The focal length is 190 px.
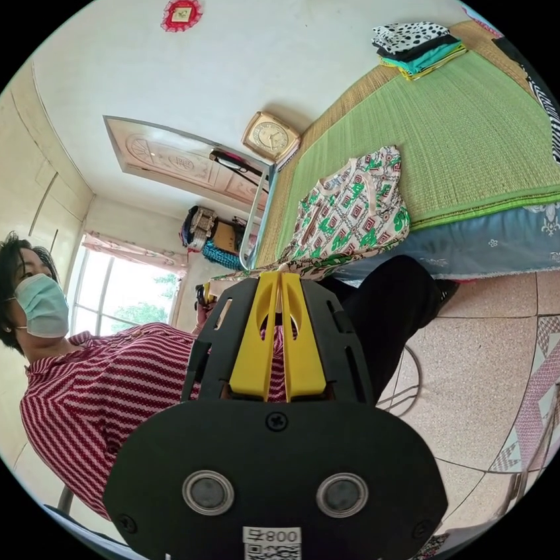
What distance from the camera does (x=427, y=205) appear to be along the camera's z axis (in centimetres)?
27.0

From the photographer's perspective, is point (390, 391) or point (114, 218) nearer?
point (390, 391)

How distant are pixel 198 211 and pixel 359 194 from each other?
2019 millimetres

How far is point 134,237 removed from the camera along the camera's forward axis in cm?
211.7

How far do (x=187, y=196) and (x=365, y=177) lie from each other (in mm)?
2062

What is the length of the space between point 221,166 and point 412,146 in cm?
153.9

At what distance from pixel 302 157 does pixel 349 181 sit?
534mm

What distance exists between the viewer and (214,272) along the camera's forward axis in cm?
267.8

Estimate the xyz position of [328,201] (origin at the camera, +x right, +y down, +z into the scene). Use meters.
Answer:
(0.159, -0.254, 0.561)

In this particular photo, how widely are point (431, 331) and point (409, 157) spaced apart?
601mm

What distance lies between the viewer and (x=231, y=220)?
7.531 ft

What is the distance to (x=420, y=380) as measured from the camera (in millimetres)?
529

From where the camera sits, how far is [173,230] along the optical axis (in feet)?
7.833

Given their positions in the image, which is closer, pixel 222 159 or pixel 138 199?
pixel 222 159

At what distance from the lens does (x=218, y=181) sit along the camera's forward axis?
1659mm

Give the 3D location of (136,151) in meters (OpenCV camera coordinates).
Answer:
(-1.365, -1.237, 1.183)

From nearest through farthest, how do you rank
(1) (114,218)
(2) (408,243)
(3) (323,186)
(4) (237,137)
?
(2) (408,243) → (3) (323,186) → (4) (237,137) → (1) (114,218)

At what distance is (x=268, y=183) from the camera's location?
4.453ft

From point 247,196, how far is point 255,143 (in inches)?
33.23

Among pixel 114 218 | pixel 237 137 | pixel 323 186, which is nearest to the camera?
pixel 323 186

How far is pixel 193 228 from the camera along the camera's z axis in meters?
1.927

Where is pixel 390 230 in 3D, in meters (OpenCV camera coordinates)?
(0.222, -0.099, 0.325)

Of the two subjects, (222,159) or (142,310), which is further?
(142,310)
